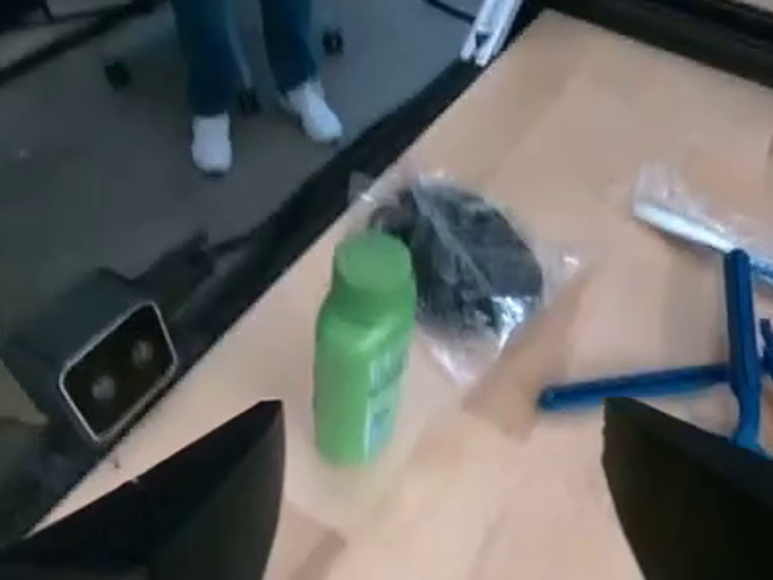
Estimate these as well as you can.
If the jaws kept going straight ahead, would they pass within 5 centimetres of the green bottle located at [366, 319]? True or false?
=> true
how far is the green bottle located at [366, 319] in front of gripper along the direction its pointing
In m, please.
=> approx. 0.077 metres
